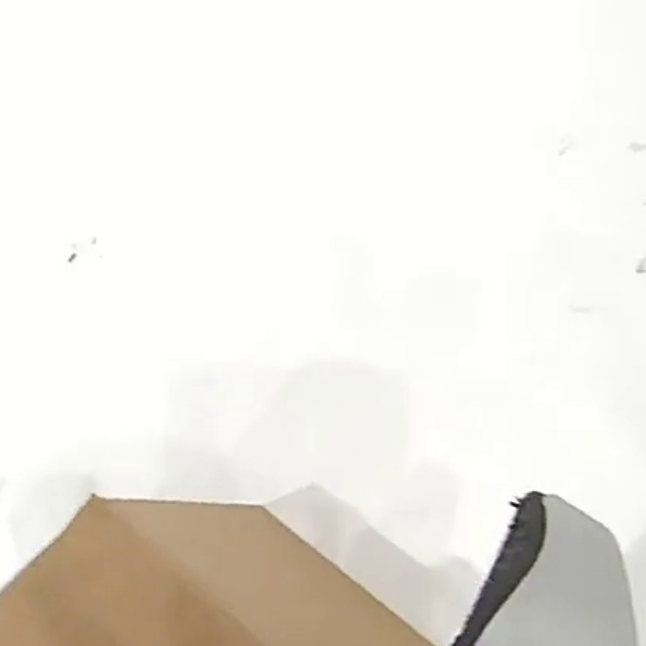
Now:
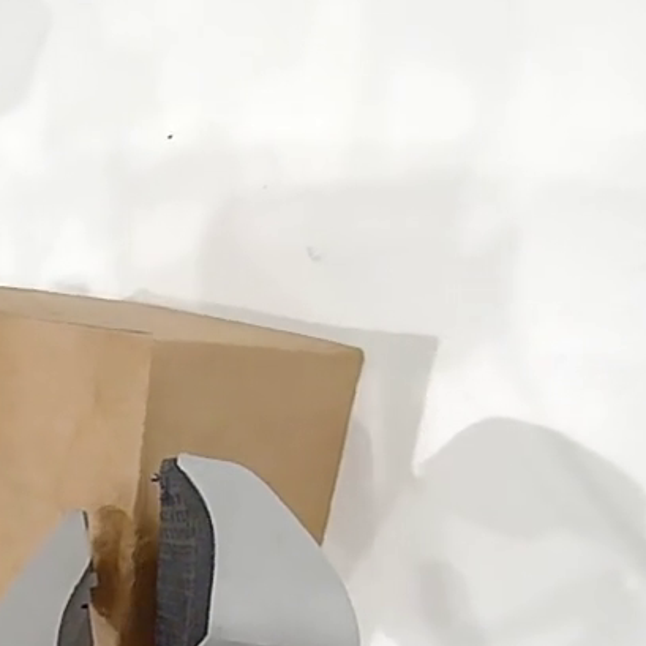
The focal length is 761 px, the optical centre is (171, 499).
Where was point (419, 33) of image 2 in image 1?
[184, 378]
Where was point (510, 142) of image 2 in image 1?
[243, 452]
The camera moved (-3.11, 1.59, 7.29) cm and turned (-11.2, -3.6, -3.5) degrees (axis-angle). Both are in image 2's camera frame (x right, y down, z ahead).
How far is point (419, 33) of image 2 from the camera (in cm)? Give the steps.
In image 1: (184, 378)
Lens distortion: too large to triangulate
Depth ≈ 15.9 cm
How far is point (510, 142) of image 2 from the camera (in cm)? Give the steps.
In image 1: (243, 452)
Lens distortion: too large to triangulate
Depth ≈ 15.1 cm
